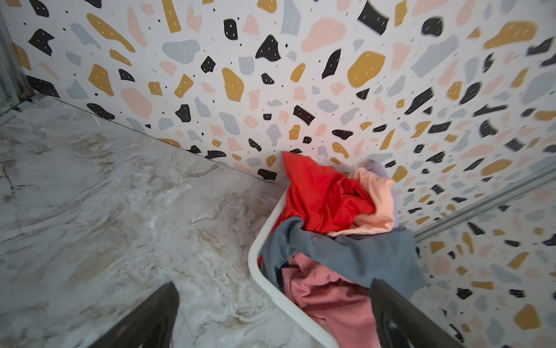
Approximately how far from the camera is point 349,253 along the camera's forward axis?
326mm

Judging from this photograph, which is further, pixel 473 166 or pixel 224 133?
pixel 473 166

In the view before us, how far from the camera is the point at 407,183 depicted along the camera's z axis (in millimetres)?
597

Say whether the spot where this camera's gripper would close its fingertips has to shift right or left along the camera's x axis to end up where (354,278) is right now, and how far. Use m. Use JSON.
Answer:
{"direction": "right", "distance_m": 0.127}

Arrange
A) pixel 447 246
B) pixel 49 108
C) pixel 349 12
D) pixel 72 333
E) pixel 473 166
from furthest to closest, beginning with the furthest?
pixel 447 246
pixel 473 166
pixel 49 108
pixel 349 12
pixel 72 333

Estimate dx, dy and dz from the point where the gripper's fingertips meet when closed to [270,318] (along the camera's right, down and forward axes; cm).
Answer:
(-0.7, 17.9, 25.9)

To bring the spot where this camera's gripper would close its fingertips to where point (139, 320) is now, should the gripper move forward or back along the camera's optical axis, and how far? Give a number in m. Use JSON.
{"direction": "back", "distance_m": 0.023}

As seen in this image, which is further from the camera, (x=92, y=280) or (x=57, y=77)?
(x=57, y=77)

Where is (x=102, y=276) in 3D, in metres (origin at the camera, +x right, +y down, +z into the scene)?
(-0.243, 0.124, 0.275)

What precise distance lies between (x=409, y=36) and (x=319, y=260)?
1.258 ft

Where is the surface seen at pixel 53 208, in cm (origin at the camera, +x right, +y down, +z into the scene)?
(-32.9, 3.6, 29.0)

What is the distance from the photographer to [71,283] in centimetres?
25.7

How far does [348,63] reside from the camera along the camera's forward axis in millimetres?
364

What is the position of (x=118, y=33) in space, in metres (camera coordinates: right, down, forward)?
(-0.256, -0.228, 0.321)

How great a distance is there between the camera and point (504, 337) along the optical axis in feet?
1.737

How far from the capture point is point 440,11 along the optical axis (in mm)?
313

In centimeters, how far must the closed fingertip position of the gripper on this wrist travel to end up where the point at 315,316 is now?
26.3

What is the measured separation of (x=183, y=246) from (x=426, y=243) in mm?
858

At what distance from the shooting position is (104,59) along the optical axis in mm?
347

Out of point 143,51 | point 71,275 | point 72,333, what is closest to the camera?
point 72,333

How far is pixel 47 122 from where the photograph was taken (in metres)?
0.354

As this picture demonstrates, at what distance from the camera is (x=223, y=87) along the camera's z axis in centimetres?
38.9

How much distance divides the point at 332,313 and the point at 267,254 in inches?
5.08

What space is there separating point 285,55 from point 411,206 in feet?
2.074

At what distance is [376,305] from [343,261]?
244 millimetres

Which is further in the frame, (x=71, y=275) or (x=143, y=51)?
(x=143, y=51)

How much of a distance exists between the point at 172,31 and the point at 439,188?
31.02 inches
